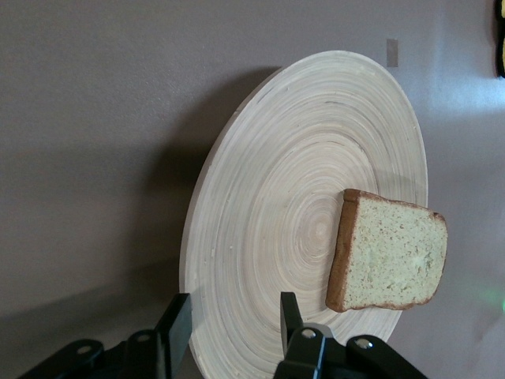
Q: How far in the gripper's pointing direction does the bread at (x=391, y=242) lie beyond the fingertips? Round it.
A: 0.13 m
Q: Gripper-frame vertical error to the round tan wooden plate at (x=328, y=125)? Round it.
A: Up by 0.11 m
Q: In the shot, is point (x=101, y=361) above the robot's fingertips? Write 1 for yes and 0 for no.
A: 0
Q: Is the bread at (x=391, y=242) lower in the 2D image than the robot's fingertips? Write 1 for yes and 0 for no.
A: 0
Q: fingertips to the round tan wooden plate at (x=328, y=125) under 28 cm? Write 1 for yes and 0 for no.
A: 1
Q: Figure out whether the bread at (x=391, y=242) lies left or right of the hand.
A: Right
